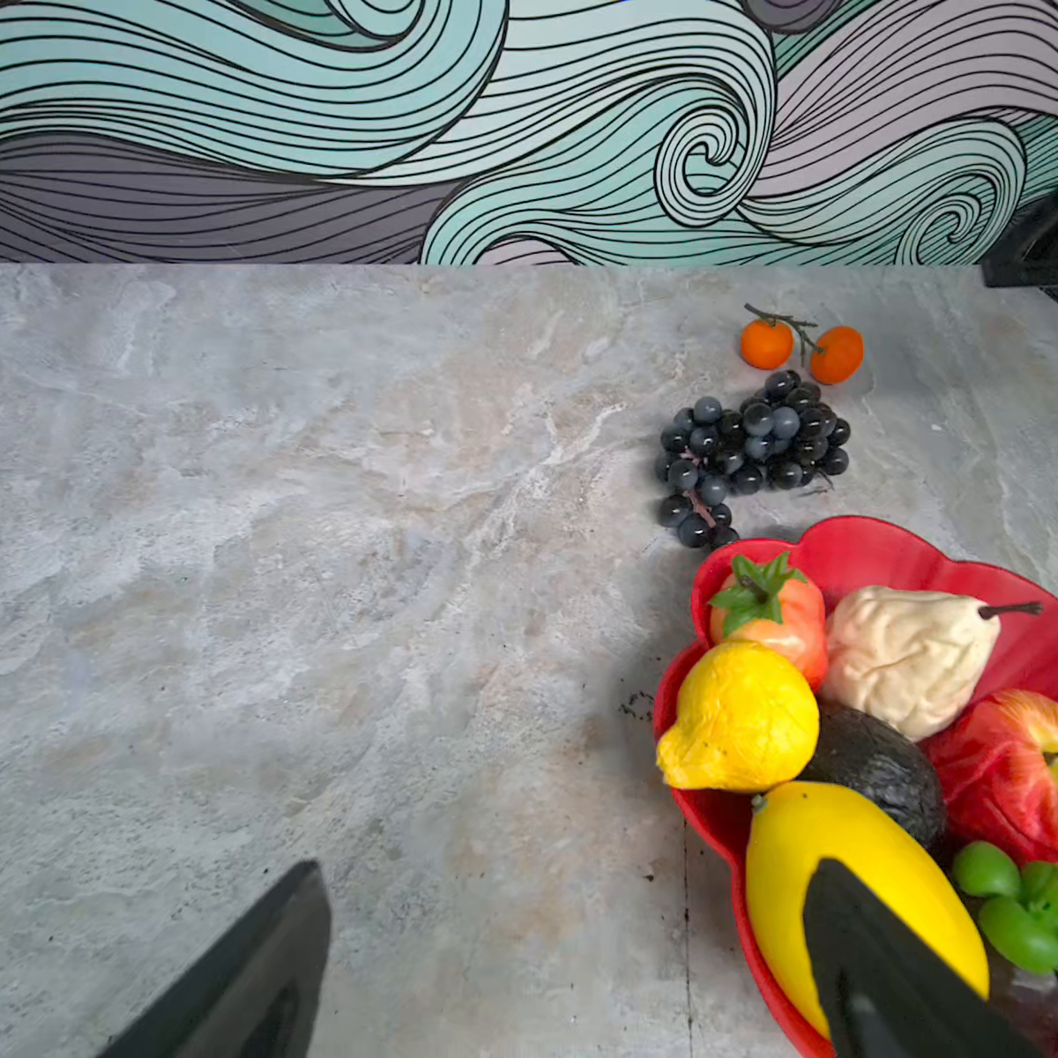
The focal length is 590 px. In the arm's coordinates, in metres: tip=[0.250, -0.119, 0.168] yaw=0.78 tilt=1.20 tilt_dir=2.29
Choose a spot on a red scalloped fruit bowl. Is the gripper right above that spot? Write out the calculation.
Red scalloped fruit bowl: pixel (1051, 659)
Going straight down, the gripper lands at: (503, 1002)
Gap right in the picture ≈ 0.273 m
Gap up in the picture ≈ 0.135 m
Picture right, in the arm's axes = (cos(yaw), sin(yaw)) = (cos(0.78), sin(0.78)) = (0.711, 0.703)
Picture up, in the arm's axes = (-sin(yaw), cos(yaw)) = (-0.703, 0.711)
Move = gap right · picture right + gap up · picture up = 0.273 · (0.711, 0.703) + 0.135 · (-0.703, 0.711) = (0.099, 0.288) m
Target = tip + move = (0.250, -0.119) + (0.099, 0.288) = (0.349, 0.169) m
Distance to move = √(0.099² + 0.288²) = 0.305 m
Lined up (within 0.02 m)? 0.305 ≥ 0.02, so no
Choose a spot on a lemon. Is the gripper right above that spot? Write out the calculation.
Lemon: pixel (740, 740)
Going straight down, the gripper lands at: (503, 1002)
Gap right in the picture ≈ 0.077 m
Gap up in the picture ≈ 0.066 m
Picture right, in the arm's axes = (cos(yaw), sin(yaw)) = (cos(0.78), sin(0.78)) = (0.711, 0.703)
Picture up, in the arm's axes = (-sin(yaw), cos(yaw)) = (-0.703, 0.711)
Move = gap right · picture right + gap up · picture up = 0.077 · (0.711, 0.703) + 0.066 · (-0.703, 0.711) = (0.008, 0.101) m
Target = tip + move = (0.250, -0.119) + (0.008, 0.101) = (0.258, -0.018) m
Distance to move = √(0.008² + 0.101²) = 0.101 m
Lined up (within 0.02 m)? 0.101 ≥ 0.02, so no
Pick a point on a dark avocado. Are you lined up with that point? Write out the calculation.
Dark avocado: pixel (863, 755)
Going straight down, the gripper lands at: (503, 1002)
Gap right in the picture ≈ 0.135 m
Gap up in the picture ≈ 0.071 m
Picture right, in the arm's axes = (cos(yaw), sin(yaw)) = (cos(0.78), sin(0.78)) = (0.711, 0.703)
Picture up, in the arm's axes = (-sin(yaw), cos(yaw)) = (-0.703, 0.711)
Move = gap right · picture right + gap up · picture up = 0.135 · (0.711, 0.703) + 0.071 · (-0.703, 0.711) = (0.046, 0.145) m
Target = tip + move = (0.250, -0.119) + (0.046, 0.145) = (0.296, 0.026) m
Distance to move = √(0.046² + 0.145²) = 0.152 m
Lined up (within 0.02 m)? 0.152 ≥ 0.02, so no
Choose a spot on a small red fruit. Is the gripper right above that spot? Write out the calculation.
Small red fruit: pixel (1039, 787)
Going straight down, the gripper lands at: (503, 1002)
Gap right in the picture ≈ 0.201 m
Gap up in the picture ≈ 0.059 m
Picture right, in the arm's axes = (cos(yaw), sin(yaw)) = (cos(0.78), sin(0.78)) = (0.711, 0.703)
Picture up, in the arm's axes = (-sin(yaw), cos(yaw)) = (-0.703, 0.711)
Move = gap right · picture right + gap up · picture up = 0.201 · (0.711, 0.703) + 0.059 · (-0.703, 0.711) = (0.101, 0.183) m
Target = tip + move = (0.250, -0.119) + (0.101, 0.183) = (0.351, 0.064) m
Distance to move = √(0.101² + 0.183²) = 0.209 m
Lined up (within 0.02 m)? 0.209 ≥ 0.02, so no
